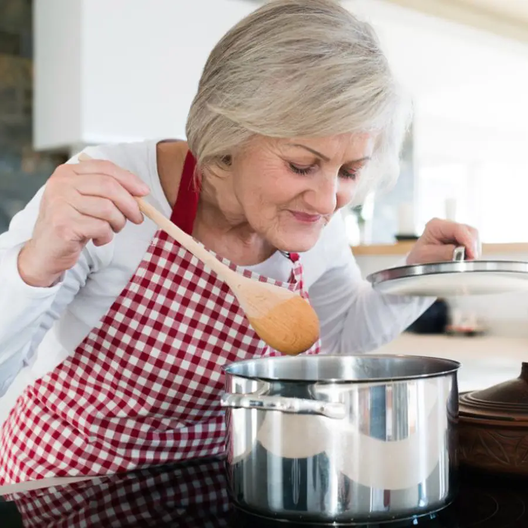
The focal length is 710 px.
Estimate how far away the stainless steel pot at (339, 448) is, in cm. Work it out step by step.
Opposite edges: (226, 438), (455, 438)
True size ≈ 17.6 cm
Size in pixels = 455 − 226 = 229 px
Distance from the camera = focal length × true size ÷ size in pixels = 710 × 17.6 ÷ 229 = 54.6 cm
